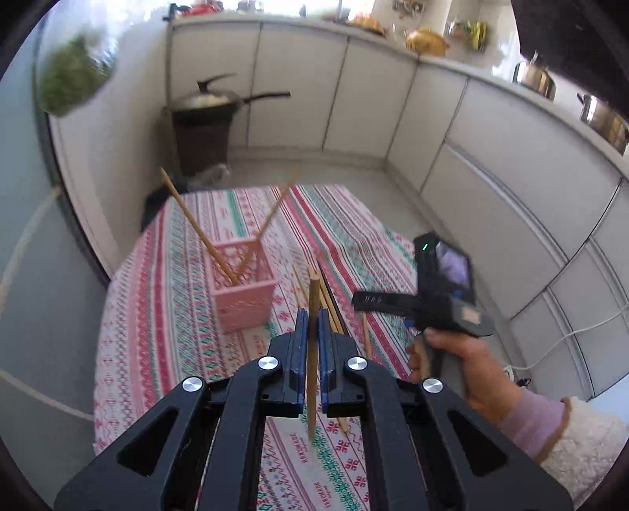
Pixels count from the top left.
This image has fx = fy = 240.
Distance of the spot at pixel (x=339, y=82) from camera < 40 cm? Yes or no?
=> no
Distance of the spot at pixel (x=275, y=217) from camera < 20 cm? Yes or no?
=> no
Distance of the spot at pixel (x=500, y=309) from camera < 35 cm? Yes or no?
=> no
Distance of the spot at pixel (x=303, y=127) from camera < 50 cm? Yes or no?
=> no
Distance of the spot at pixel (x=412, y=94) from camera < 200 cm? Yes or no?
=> yes
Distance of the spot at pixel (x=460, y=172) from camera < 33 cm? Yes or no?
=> no
